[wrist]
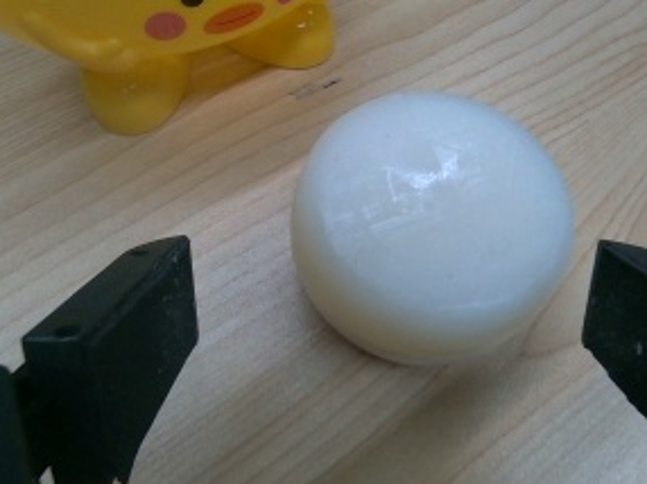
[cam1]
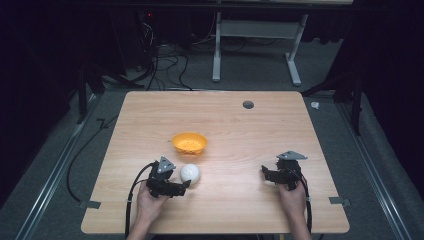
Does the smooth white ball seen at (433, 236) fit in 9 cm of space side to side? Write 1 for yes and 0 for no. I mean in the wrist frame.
1
